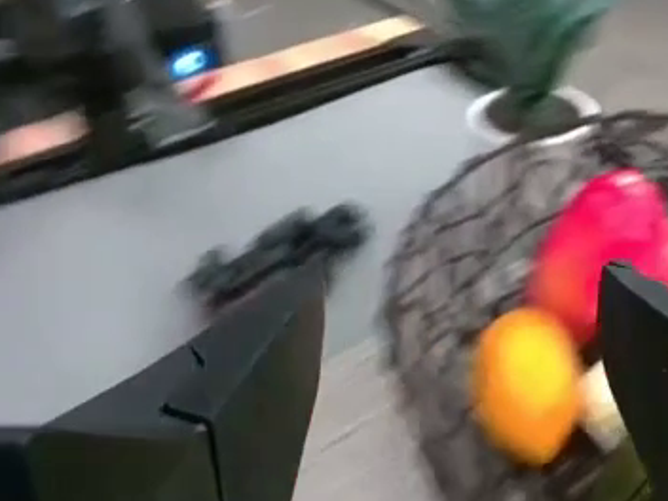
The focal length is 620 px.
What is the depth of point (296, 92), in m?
0.677
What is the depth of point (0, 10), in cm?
47.1
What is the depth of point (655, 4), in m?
2.947
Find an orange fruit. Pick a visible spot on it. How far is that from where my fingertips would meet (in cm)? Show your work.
Where the fingertips would meet: at (475, 298), depth ≈ 10.9 cm
Orange fruit: at (528, 388), depth ≈ 29.3 cm
Ahead = object depth - fingertip depth = 29.3 - 10.9 = 18.4 cm
Right of the fingertips ≈ 4.3 cm
Down from the fingertips ≈ 7.4 cm
Total distance = √(ahead² + right² + down²) = √(18.4² + 4.3² + 7.4²) = 20.3 cm
